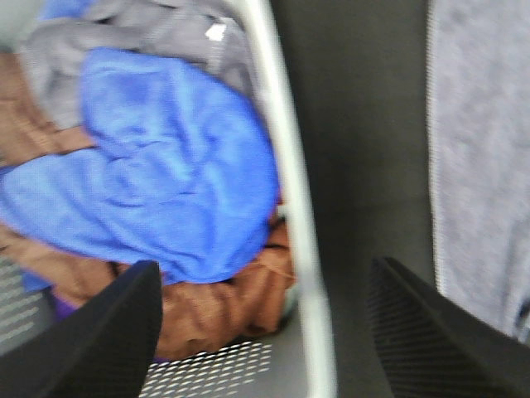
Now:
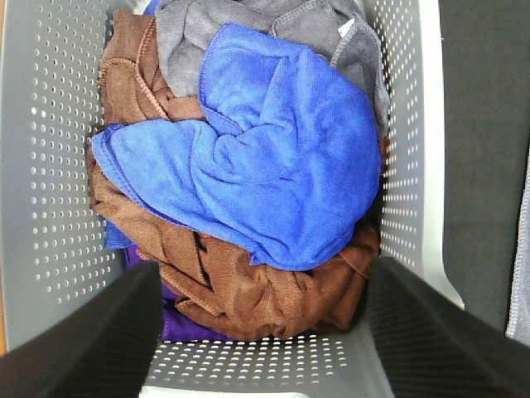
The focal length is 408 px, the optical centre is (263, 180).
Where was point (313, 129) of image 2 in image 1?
[201, 140]
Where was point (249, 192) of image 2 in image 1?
[154, 212]
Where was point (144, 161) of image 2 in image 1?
[38, 200]
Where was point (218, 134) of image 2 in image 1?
[109, 160]
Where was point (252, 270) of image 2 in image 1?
[171, 289]
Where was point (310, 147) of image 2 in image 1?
[202, 157]
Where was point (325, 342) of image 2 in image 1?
[254, 347]
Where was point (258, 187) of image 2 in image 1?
[162, 206]
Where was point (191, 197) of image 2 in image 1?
[96, 228]
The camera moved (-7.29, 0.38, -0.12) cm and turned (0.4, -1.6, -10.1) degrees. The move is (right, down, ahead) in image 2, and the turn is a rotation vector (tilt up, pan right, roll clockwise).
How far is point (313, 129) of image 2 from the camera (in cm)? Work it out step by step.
Same point in image 1: (201, 140)
Lens distortion: small
With the camera's turn undone = (201, 140) rotated by (-0.4, 1.6, 10.1) degrees = (220, 134)
Disparity in x = 220 - 313 = -93 px
Pixels from centre = 220 - 263 = -43 px
Depth = (focal length * move right - pixels from centre * move ahead) / disparity = (408 * (-7.29) - (-43) * (-0.12)) / (-93) = (-2974.32 - 5.16) / (-93) = -2979.48 / (-93) = 32.0 cm
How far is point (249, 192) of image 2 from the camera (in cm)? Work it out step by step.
Same point in image 1: (154, 212)
Lens distortion: small
With the camera's turn undone = (154, 212) rotated by (-0.4, 1.6, 10.1) degrees = (162, 196)
Disparity in x = 162 - 249 = -87 px
Pixels from centre = 162 - 263 = -101 px
Depth = (focal length * move right - pixels from centre * move ahead) / disparity = (408 * (-7.29) - (-101) * (-0.12)) / (-87) = (-2974.32 - 12.12) / (-87) = -2986.44 / (-87) = 34.3 cm
